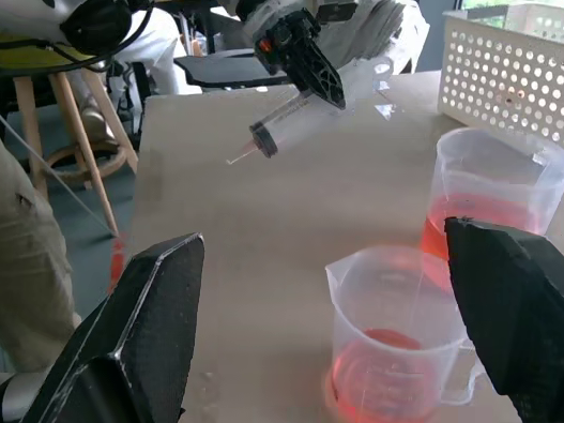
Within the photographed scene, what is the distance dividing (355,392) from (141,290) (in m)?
0.191

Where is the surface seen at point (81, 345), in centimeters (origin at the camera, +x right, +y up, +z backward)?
(-2.9, -1.9, -6.1)

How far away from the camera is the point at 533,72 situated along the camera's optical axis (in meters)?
0.443

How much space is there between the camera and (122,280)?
0.074m

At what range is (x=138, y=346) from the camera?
0.064 m

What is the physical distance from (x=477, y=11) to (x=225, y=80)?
1.724ft

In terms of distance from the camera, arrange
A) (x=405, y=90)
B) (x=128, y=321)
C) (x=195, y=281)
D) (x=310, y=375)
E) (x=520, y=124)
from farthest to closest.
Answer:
(x=405, y=90)
(x=520, y=124)
(x=310, y=375)
(x=195, y=281)
(x=128, y=321)

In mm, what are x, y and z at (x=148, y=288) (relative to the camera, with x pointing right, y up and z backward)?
(-22, -13, -70)

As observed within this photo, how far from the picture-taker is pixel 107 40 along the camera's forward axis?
0.377 meters

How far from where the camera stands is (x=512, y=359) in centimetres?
7.3

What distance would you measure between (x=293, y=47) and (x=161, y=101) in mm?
377

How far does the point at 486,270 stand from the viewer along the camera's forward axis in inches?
3.25

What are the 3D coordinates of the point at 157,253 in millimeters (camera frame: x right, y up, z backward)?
(-24, -8, -81)

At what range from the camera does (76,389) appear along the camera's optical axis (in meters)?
0.055

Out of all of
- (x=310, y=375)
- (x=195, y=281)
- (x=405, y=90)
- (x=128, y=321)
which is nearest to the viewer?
(x=128, y=321)

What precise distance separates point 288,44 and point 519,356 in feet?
1.150

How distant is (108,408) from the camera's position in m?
0.060

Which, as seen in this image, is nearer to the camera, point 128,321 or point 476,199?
point 128,321

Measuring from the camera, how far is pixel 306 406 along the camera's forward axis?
245mm

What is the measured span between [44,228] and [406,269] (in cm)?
72.2

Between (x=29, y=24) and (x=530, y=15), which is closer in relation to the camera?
(x=29, y=24)

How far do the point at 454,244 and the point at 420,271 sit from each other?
143 millimetres

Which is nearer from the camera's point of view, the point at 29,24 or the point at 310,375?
the point at 310,375
